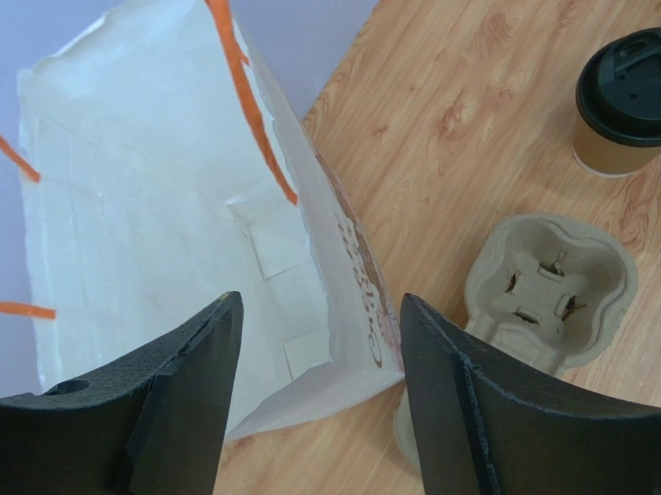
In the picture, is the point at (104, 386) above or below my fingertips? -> below
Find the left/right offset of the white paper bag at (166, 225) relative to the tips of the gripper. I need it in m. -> left: 0.116 m
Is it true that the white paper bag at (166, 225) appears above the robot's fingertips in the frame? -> yes
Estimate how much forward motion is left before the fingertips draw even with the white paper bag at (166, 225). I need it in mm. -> 143 mm
